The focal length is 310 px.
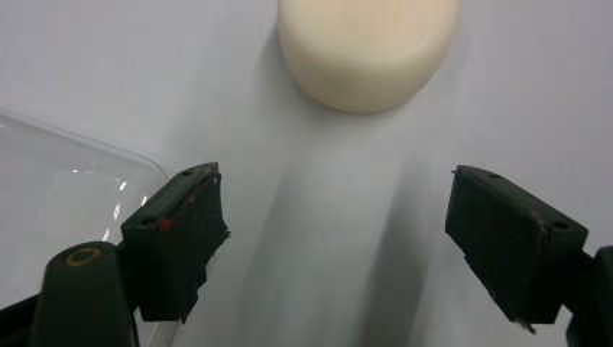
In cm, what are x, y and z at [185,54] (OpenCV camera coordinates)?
(-5.7, -5.7, 14.8)

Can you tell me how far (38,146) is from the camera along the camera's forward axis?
0.467 ft

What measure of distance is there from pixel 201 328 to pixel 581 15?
0.684 ft

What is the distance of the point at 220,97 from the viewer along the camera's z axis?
0.466 ft

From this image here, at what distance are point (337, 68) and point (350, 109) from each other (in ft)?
0.08

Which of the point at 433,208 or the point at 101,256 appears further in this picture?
the point at 433,208

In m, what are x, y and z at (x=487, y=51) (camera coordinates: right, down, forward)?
(0.080, -0.054, 0.137)

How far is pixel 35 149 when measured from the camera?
0.467 ft

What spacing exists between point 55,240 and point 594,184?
0.22 metres

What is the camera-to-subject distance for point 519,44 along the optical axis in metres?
0.14

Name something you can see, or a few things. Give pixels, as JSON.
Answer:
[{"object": "clear lid", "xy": [65, 188]}]

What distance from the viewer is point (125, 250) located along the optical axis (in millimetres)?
65

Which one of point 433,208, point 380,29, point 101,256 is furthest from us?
point 433,208

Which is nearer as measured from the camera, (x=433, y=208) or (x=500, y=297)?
(x=500, y=297)

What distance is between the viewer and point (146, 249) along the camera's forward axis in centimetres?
6.4

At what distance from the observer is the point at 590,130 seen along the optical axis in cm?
12.7

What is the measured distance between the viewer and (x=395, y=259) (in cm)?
12.2

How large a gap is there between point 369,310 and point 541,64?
4.98 inches
